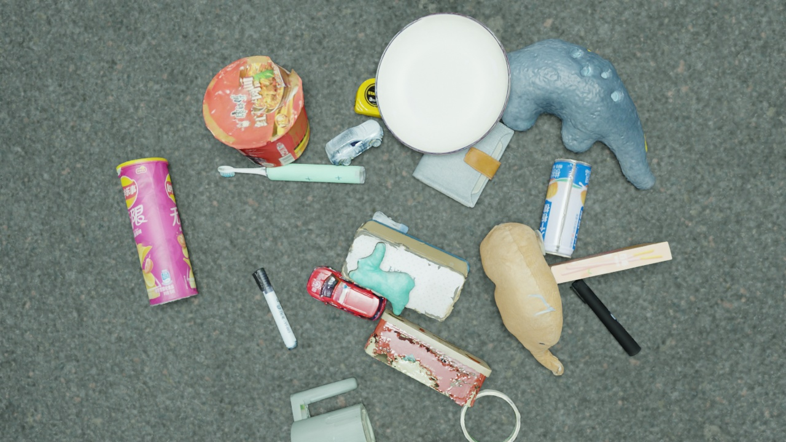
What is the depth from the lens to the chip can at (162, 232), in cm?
83.5
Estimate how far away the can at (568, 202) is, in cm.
80.2
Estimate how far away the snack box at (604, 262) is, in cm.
78.3
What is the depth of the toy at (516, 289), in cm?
76.1
